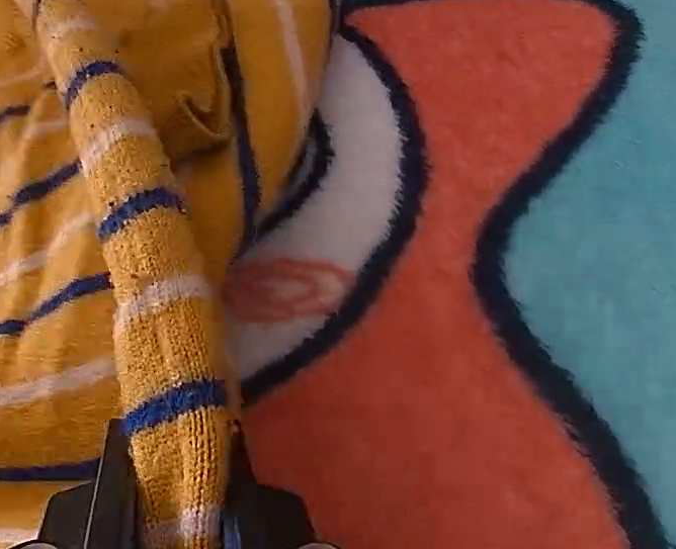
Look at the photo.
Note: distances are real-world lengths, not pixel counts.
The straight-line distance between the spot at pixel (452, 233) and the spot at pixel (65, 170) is 0.11 m.
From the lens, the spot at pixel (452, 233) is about 0.17 m away.
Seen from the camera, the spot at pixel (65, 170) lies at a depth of 0.16 m.
